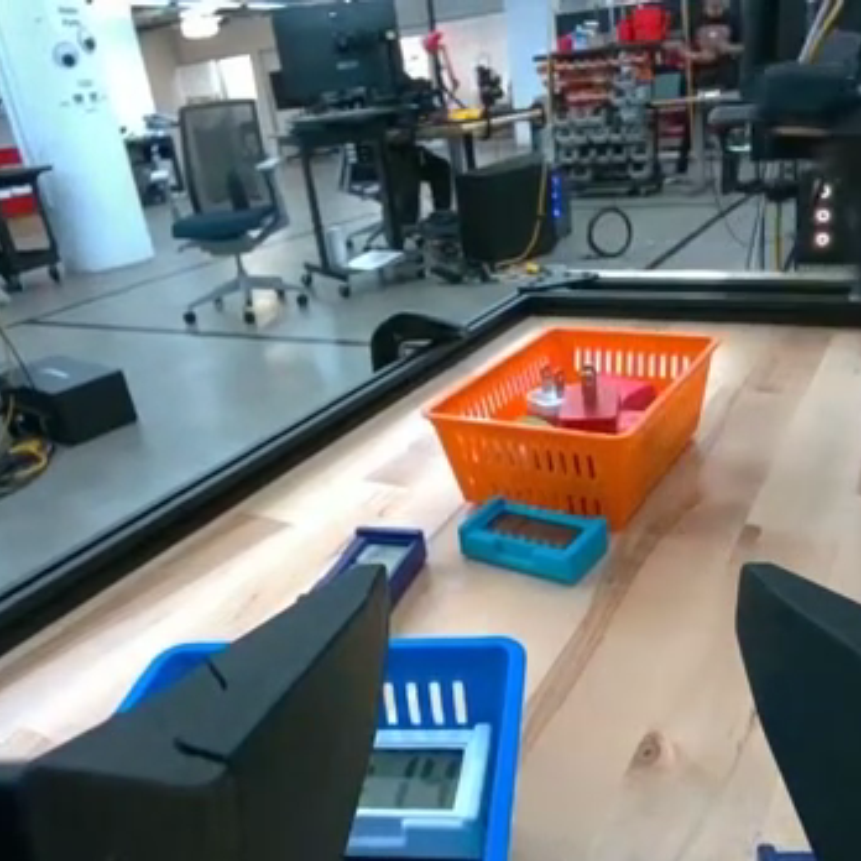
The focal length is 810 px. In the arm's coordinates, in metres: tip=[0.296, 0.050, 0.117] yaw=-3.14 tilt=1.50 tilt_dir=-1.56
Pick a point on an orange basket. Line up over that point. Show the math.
Orange basket: at (577, 406)
Where the gripper would land: below the picture
Gap right in the picture ~ 0.022 m
Gap up in the picture ~ 0.310 m
Picture right, in the arm's axes = (cos(yaw), sin(yaw)) = (cos(-3.14), sin(-3.14)) = (-1.000, -0.002)
Picture up, in the arm's axes = (-sin(yaw), cos(yaw)) = (0.002, -1.000)
Move = gap right * picture right + gap up * picture up = 0.022 * (-1.000, -0.002) + 0.310 * (0.002, -1.000) = (-0.021, -0.310) m
Target = tip + move = (0.296, 0.050) + (-0.021, -0.310) = (0.275, -0.260) m
Length of the move = sqrt((-0.021)**2 + (-0.310)**2) = 0.311 m
Lined up before moving (within 0.02 m)? 0.311 >= 0.02, so no
